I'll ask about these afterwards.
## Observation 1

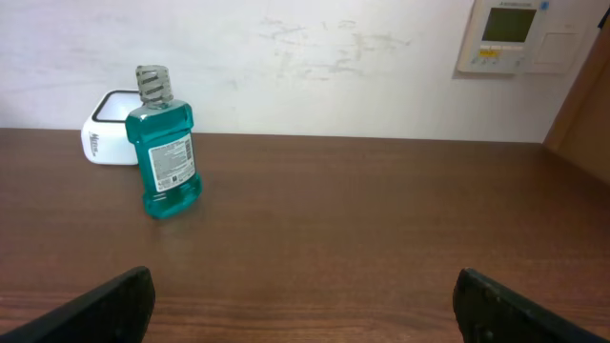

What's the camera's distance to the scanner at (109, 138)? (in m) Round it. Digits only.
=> 0.47
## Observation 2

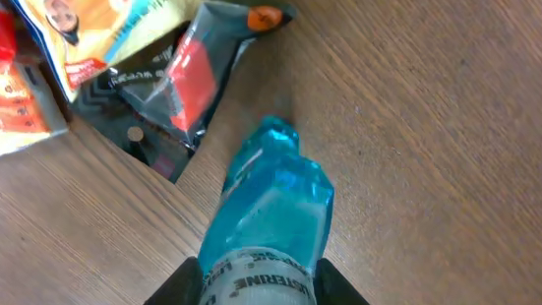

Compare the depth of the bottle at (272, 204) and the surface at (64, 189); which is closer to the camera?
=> bottle at (272, 204)
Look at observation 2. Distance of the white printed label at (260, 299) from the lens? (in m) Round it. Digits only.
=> 0.07
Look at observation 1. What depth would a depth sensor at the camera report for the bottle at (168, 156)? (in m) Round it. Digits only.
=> 0.36
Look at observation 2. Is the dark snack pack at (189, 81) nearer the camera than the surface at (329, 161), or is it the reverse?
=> dark snack pack at (189, 81)
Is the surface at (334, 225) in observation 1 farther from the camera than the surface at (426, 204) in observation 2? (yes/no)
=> Yes.
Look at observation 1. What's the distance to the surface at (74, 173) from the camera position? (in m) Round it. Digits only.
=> 0.46
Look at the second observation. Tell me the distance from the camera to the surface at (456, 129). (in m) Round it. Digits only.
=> 0.23
